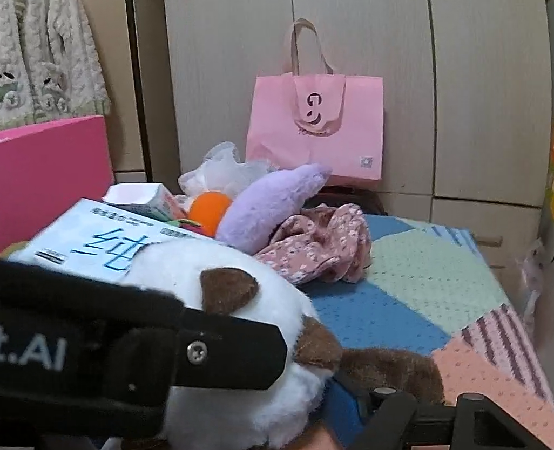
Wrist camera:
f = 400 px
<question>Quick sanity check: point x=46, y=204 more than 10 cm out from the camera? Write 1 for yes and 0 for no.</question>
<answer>1</answer>
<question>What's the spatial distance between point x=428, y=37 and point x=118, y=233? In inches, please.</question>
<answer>38.1 in</answer>
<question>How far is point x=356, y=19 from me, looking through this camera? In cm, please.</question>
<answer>92.7 cm</answer>
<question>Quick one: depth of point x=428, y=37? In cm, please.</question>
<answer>90.7 cm</answer>
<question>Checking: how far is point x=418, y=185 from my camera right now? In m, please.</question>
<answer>1.039 m</answer>
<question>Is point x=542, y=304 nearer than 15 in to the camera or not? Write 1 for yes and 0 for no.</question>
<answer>0</answer>
